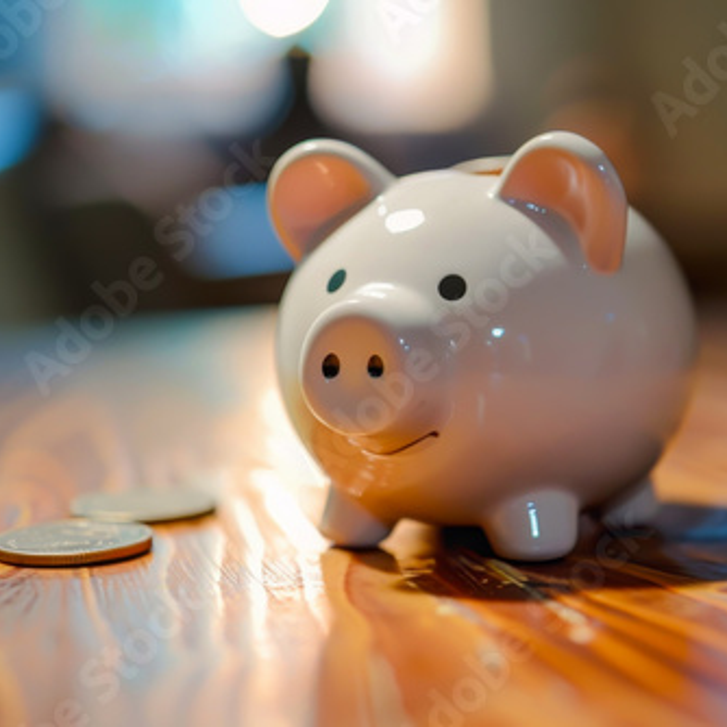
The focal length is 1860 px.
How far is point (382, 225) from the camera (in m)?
0.288
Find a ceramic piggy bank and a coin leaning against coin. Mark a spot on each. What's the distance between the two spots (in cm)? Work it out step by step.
Ceramic piggy bank: pixel (477, 342), depth ~ 27.6 cm
Coin leaning against coin: pixel (70, 543), depth ~ 30.0 cm
Gap across the image ~ 7.3 cm
Depth gap = 30.0 - 27.6 = 2.4 cm
Total distance = sqrt(gap across the image**2 + depth gap**2) = sqrt(7.3**2 + 2.4**2) = 7.7 cm
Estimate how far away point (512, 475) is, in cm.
28.3
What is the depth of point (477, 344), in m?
0.276
